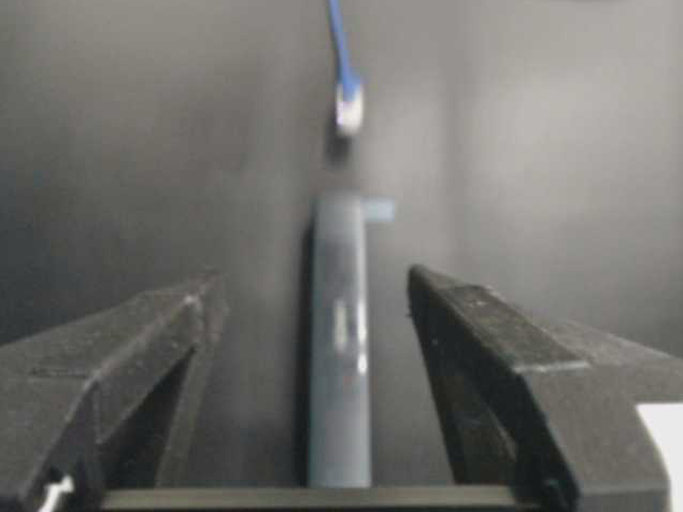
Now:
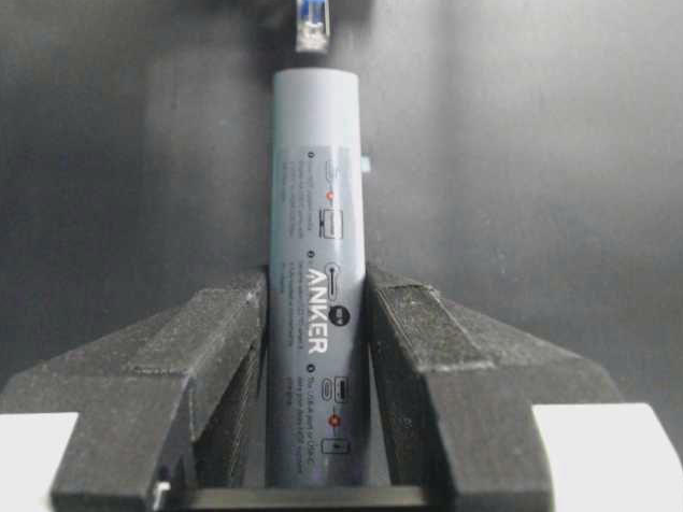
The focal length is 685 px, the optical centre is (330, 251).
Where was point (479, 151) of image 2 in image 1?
[481, 214]
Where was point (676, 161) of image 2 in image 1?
[637, 222]
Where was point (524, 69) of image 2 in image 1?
[514, 156]
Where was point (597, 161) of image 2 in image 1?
[575, 223]
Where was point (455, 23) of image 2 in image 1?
[460, 122]
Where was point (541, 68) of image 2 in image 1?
[528, 156]
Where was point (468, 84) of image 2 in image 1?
[471, 166]
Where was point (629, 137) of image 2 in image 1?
[600, 205]
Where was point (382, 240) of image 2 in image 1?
[404, 277]
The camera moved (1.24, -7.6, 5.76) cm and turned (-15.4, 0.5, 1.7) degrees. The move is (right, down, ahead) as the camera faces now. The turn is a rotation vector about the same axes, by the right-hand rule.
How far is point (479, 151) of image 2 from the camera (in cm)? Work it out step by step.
Match in image 1: (481, 214)
Lens distortion: small
Without the rotation = (481, 214) rotated by (15.4, -0.5, -1.7) degrees = (479, 17)
Disparity in y = 17 - 151 = -134 px
Pixels from centre = 17 - 251 = -234 px
Depth = (focal length * move down - pixels from centre * move ahead) / disparity = (685 * (-7.6) - (-234) * 5.76) / (-134) = (-5206 - (-1347.84)) / (-134) = -3858.16 / (-134) = 28.8 cm
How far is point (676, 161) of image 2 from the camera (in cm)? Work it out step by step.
Match in image 1: (637, 222)
Lens distortion: small
Without the rotation = (637, 222) rotated by (15.4, -0.5, -1.7) degrees = (641, 22)
Disparity in y = 22 - 161 = -139 px
Pixels from centre = 22 - 251 = -229 px
Depth = (focal length * move down - pixels from centre * move ahead) / disparity = (685 * (-7.6) - (-229) * 5.76) / (-139) = (-5206 - (-1319.04)) / (-139) = -3886.96 / (-139) = 28.0 cm
